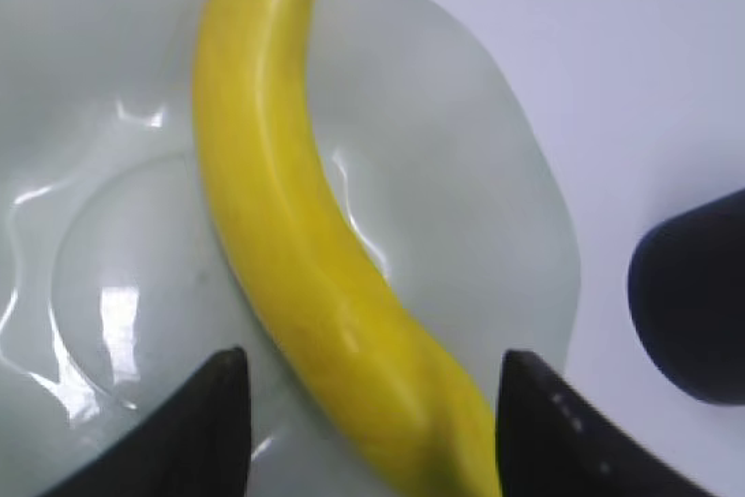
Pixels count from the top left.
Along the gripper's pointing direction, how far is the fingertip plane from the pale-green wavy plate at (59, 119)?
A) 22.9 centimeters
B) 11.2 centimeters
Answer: B) 11.2 centimeters
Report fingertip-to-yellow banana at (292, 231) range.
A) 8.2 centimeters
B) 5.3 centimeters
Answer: A) 8.2 centimeters
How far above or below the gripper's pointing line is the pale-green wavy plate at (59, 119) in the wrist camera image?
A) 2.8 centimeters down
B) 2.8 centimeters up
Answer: B) 2.8 centimeters up
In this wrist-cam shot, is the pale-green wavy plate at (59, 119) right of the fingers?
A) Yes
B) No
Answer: B) No
